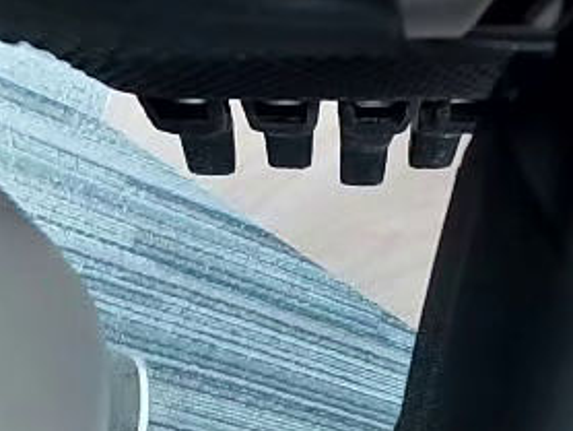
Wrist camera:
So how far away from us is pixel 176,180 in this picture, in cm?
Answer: Estimated at 57.4 centimeters.
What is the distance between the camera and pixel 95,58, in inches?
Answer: 2.8 inches.
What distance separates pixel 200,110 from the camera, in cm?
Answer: About 10.6 centimeters from the camera.
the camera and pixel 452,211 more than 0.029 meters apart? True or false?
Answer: true
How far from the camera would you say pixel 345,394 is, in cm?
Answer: Looks like 57.2 centimeters.
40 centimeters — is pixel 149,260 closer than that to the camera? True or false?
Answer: false
